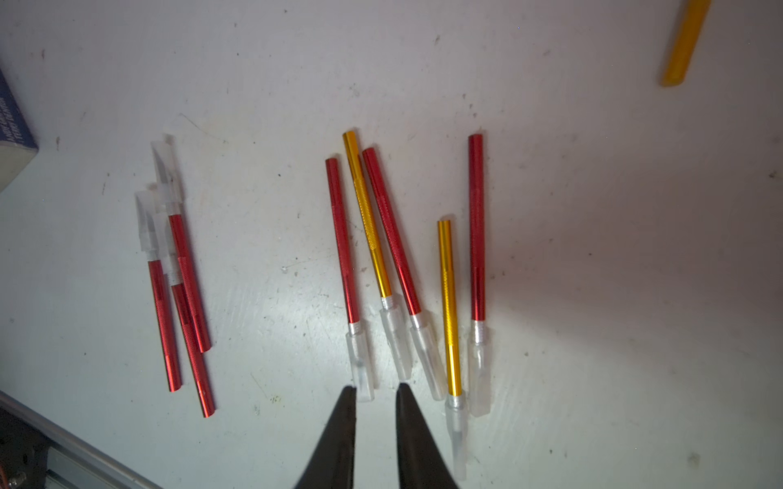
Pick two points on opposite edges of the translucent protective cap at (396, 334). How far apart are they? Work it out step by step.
Real size ≈ 5.0 cm
Endpoints: (386, 297), (409, 377)
Size in pixels = √((409 − 386)² + (377 − 297)²) = 83 px
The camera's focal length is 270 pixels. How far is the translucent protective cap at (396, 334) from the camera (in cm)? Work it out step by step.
Distance = focal length × real size ÷ size in pixels = 270 × 5.0 ÷ 83 = 16.3 cm
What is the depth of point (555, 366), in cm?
15.5
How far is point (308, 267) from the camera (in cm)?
18.2
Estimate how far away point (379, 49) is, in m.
0.16
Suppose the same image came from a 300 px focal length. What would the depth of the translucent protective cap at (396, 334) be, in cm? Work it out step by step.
Distance = focal length × real size ÷ size in pixels = 300 × 5.0 ÷ 83 = 18.1 cm
